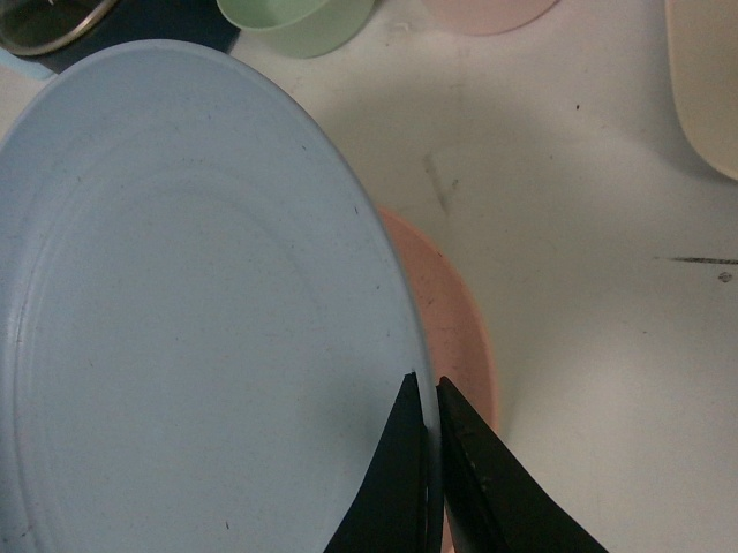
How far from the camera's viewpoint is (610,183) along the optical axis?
0.780 feet

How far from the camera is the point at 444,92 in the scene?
0.291 m

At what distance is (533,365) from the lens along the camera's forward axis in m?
0.232

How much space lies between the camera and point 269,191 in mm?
128

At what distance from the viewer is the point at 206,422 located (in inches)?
5.53

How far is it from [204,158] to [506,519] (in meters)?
0.127

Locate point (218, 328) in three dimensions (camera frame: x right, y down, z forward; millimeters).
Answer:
(-46, 14, 139)

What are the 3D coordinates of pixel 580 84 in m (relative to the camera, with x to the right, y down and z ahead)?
(0.120, -0.112, 0.258)

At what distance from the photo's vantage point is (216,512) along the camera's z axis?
13.8cm

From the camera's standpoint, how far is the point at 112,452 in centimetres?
16.4

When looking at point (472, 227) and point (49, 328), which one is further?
point (472, 227)

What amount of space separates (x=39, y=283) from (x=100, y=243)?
41 mm

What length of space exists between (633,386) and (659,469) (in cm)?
3.7

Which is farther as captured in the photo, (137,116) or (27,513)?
(27,513)

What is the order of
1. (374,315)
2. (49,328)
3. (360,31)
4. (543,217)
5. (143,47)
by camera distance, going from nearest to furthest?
(374,315), (143,47), (49,328), (543,217), (360,31)

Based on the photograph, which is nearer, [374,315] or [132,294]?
[374,315]

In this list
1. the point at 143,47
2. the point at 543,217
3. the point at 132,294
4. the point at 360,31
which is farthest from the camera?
the point at 360,31

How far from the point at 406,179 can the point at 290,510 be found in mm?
211

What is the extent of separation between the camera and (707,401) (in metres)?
0.201

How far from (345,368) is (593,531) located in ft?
0.550

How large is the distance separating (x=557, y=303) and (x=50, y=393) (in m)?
0.233

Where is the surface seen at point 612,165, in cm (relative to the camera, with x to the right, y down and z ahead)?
(12.8, -6.2, 24.0)

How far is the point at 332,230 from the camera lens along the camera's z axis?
4.46 inches
